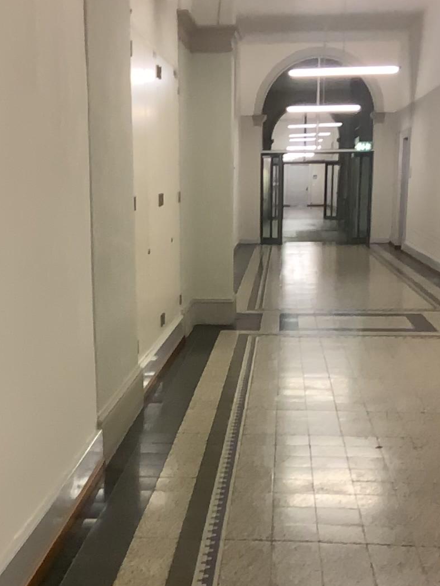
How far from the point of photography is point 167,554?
141 inches

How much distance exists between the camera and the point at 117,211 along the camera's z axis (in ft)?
16.0

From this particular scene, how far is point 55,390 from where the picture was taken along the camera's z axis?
390 cm

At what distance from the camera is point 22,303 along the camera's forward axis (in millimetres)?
3379

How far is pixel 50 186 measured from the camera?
3.78m

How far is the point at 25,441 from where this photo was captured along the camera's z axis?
3448 millimetres

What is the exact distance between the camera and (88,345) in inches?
175

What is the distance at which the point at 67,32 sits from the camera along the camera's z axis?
3.89 meters

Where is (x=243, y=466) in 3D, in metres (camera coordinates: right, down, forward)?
(0.12, 0.92, 4.65)

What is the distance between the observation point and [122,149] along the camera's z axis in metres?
4.87
